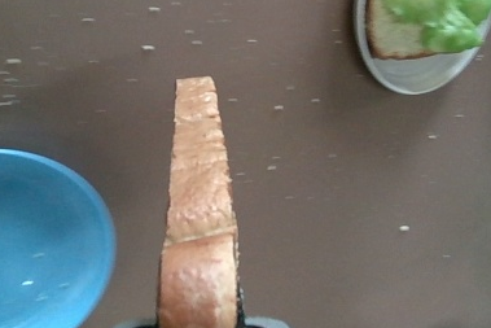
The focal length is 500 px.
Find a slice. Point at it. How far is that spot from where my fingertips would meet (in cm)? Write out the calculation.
Where the fingertips would meet: at (205, 297), depth ≈ 16.4 cm
Slice: at (200, 254), depth ≈ 12.3 cm
Ahead = object depth − fingertip depth = 12.3 − 16.4 = -4.1 cm
Right of the fingertips ≈ 0.1 cm
Down from the fingertips ≈ -2.6 cm
Straight-line distance = √(ahead² + right² + down²) = √((-4.1)² + 0.1² + (-2.6)²) = 4.9 cm
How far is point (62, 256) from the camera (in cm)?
41.5
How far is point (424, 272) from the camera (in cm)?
70.0
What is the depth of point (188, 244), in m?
0.127
